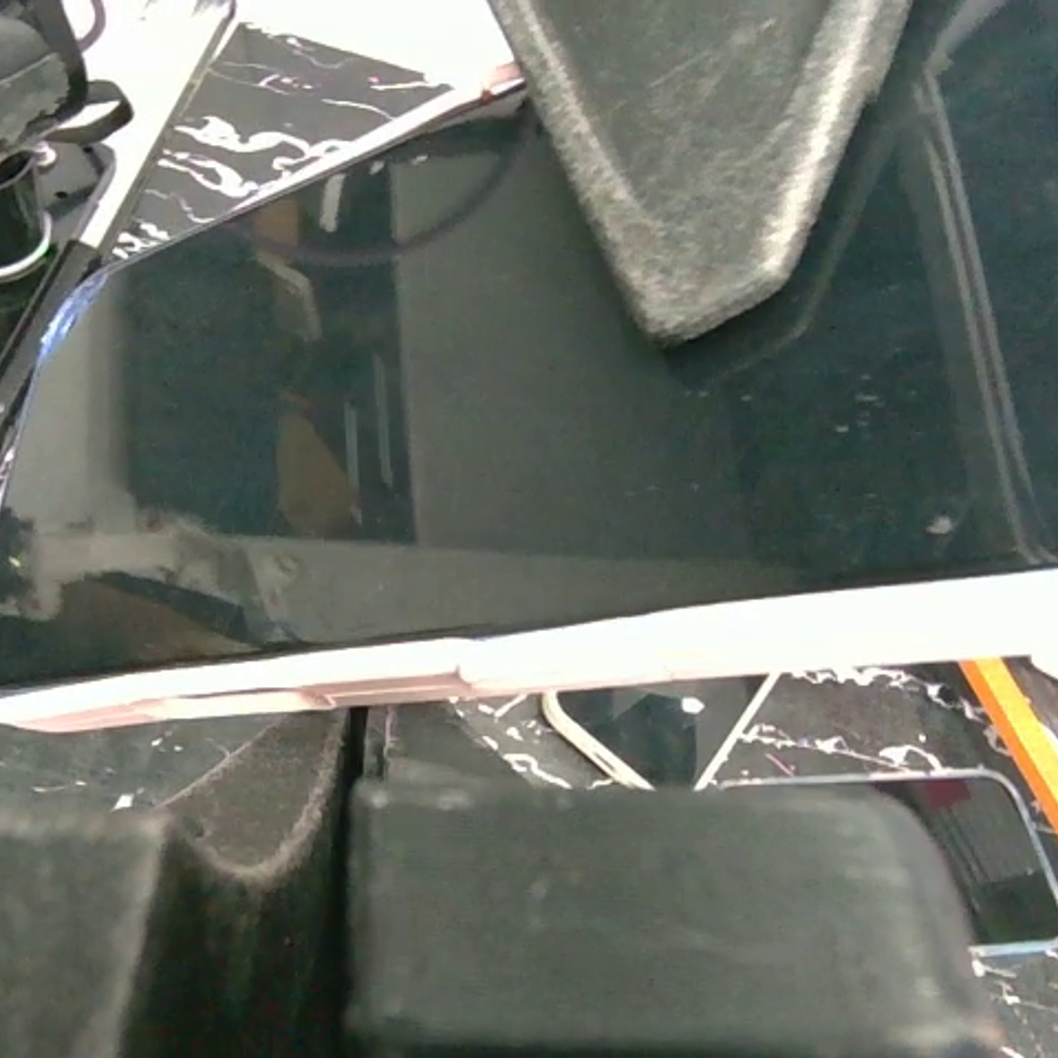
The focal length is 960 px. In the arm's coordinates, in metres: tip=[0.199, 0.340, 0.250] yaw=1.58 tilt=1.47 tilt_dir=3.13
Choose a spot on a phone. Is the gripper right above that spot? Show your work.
Phone: at (382, 486)
Spot straight below the gripper: (376, 651)
Error right in the image: about -0.009 m
Error up in the image: about -0.011 m (as if seen from straight overhead; perspective puts the point's pixel above the landing spot)
Image right, in the arm's axes = (cos(yaw), sin(yaw)) = (cos(1.58), sin(1.58)) = (-0.009, 1.000)
Image up, in the arm's axes = (-sin(yaw), cos(yaw)) = (-1.000, -0.009)
Move = error right * image right + error up * image up = -0.009 * (-0.009, 1.000) + (-0.011) * (-1.000, -0.009) = (0.011, -0.009) m
New position = tip + move = (0.199, 0.340) + (0.011, -0.009) = (0.210, 0.331) m
Distance to move = sqrt(0.011^2 + (-0.009)^2) = 0.014 m
Lined up (within 0.02 m)? 0.014 < 0.02, so yes
